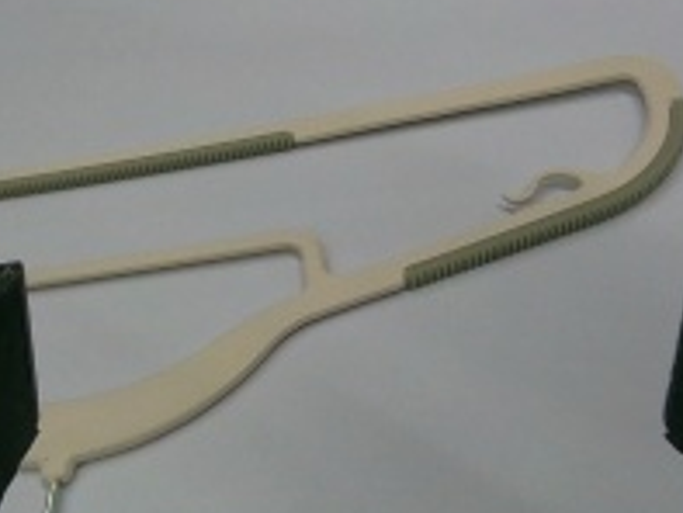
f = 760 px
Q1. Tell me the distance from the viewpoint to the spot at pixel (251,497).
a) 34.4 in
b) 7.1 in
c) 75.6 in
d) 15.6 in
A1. b

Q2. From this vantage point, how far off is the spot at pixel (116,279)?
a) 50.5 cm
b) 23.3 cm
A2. b

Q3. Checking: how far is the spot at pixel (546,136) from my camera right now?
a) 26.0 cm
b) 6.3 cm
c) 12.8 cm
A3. a

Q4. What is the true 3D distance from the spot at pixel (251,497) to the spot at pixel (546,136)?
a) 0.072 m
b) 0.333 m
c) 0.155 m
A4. c

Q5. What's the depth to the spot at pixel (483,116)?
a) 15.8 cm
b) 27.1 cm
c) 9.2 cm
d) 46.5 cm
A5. b

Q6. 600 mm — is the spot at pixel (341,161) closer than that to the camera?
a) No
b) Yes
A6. b

